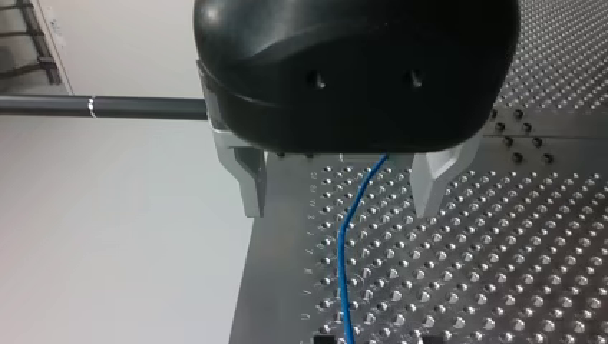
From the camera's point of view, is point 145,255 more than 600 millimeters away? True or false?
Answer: true
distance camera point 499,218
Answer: approx. 377 millimeters
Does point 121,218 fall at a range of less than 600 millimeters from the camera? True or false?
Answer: false
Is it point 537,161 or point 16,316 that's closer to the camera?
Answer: point 537,161
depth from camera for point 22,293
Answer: approx. 1060 millimeters
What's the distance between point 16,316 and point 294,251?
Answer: approx. 966 millimeters
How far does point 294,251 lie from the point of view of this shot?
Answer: approx. 347 millimeters
